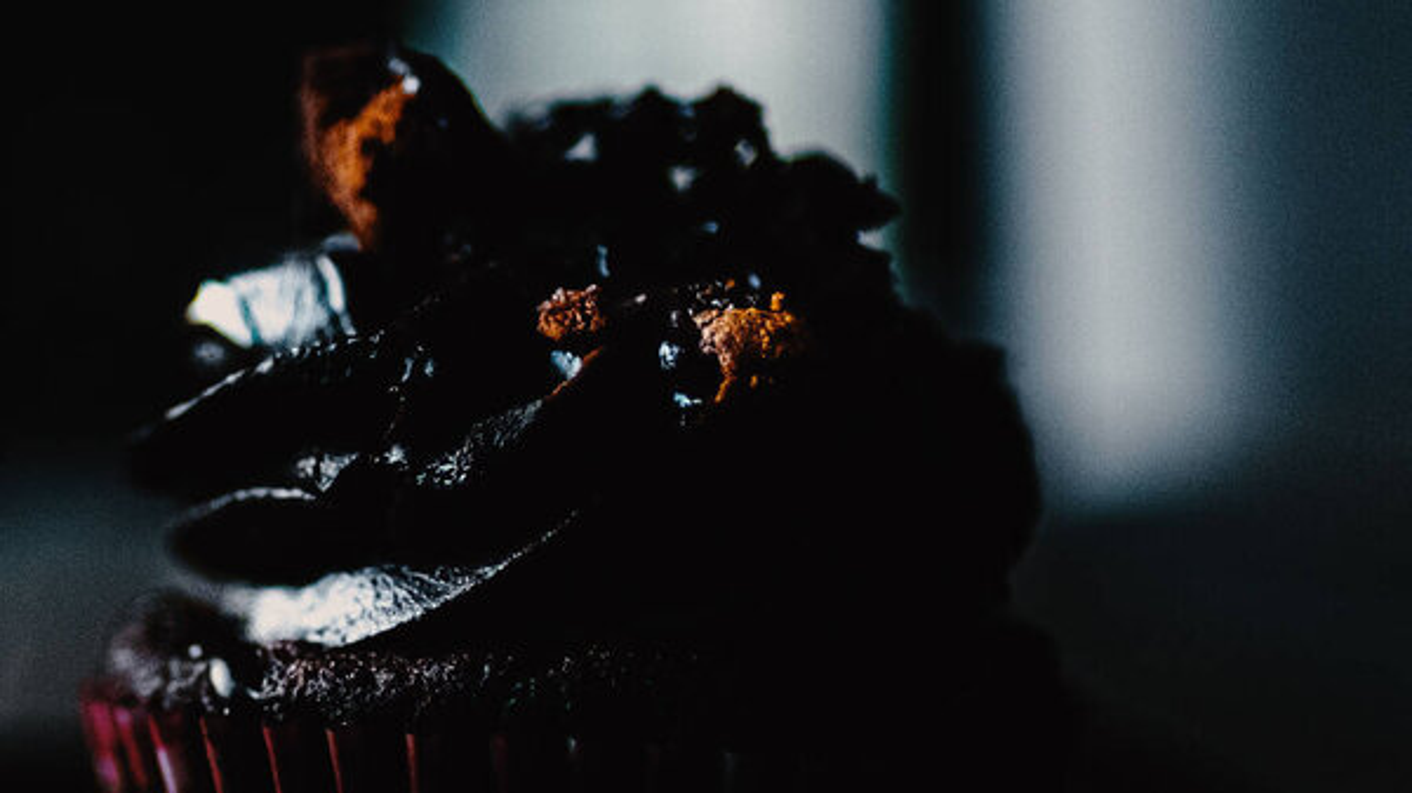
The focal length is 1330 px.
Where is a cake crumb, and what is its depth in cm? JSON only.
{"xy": [749, 342], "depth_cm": 8.7}
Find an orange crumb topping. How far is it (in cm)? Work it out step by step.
Position in the image: (358, 156)
Opposite edges: (354, 234), (389, 85)
Apparent span = √((389 - 354)² + (234 - 85)²) = 153 px
Actual span ≈ 1.1 cm
Depth = focal length × actual span / apparent span = 1330 × 1.1 / 153 = 9.6 cm
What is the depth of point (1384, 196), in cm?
12.1
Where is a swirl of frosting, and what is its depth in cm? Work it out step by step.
Position in the image: (580, 387)
Opposite edges: (198, 351), (1017, 422)
Apparent span = √((1017 - 198)² + (422 - 351)²) = 822 px
Actual span ≈ 5.8 cm
Depth = focal length × actual span / apparent span = 1330 × 5.8 / 822 = 9.4 cm
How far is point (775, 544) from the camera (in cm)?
9.0
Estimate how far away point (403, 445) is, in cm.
9.0
